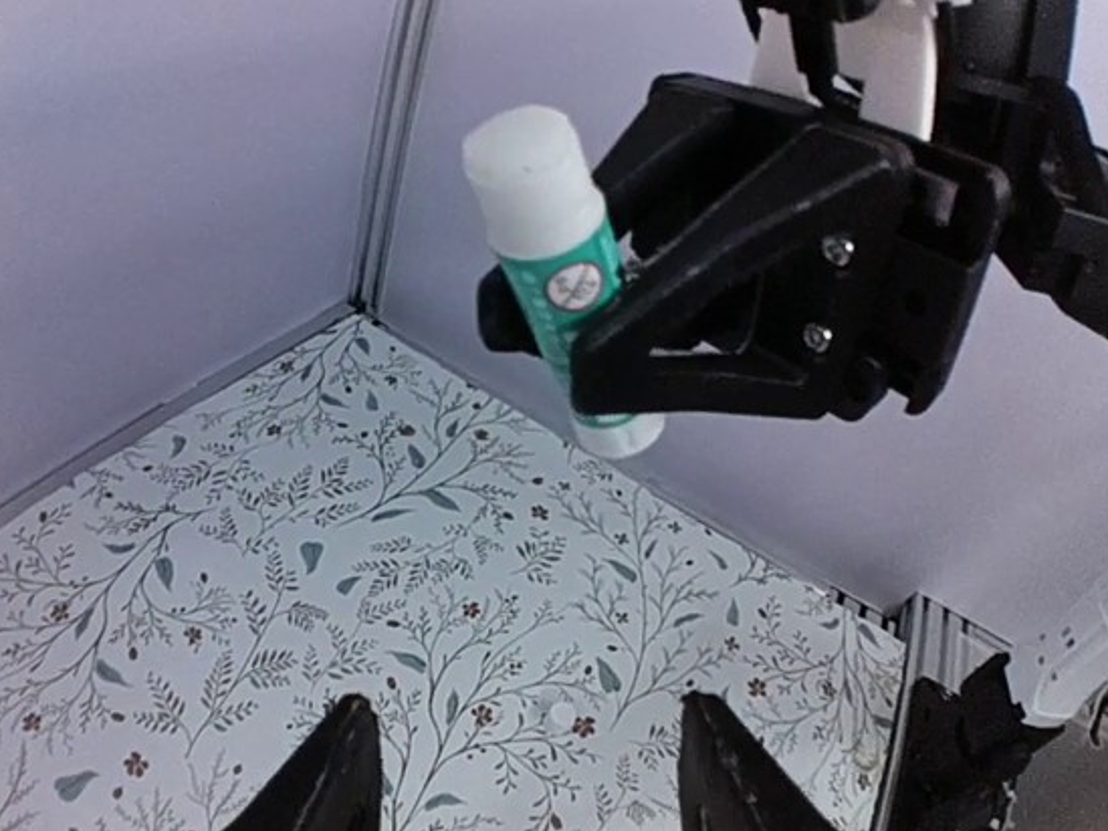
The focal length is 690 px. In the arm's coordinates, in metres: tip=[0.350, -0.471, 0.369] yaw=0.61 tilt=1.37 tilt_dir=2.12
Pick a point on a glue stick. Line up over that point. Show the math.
Glue stick: at (549, 234)
Spot straight below the gripper: below the image
Error right in the image ≈ -0.011 m
Error up in the image ≈ 0.050 m
Image right, in the arm's axes = (cos(yaw), sin(yaw)) = (cos(0.61), sin(0.61)) = (0.820, 0.573)
Image up, in the arm's axes = (-sin(yaw), cos(yaw)) = (-0.573, 0.820)
Move = error right * image right + error up * image up = -0.011 * (0.820, 0.573) + 0.050 * (-0.573, 0.820) = (-0.038, 0.035) m
Goal = tip + move = (0.350, -0.471) + (-0.038, 0.035) = (0.312, -0.436) m
Length of the move = sqrt((-0.038)^2 + 0.035^2) = 0.052 m
Lined up before the move (within 0.02 m)? 0.052 >= 0.02, so no
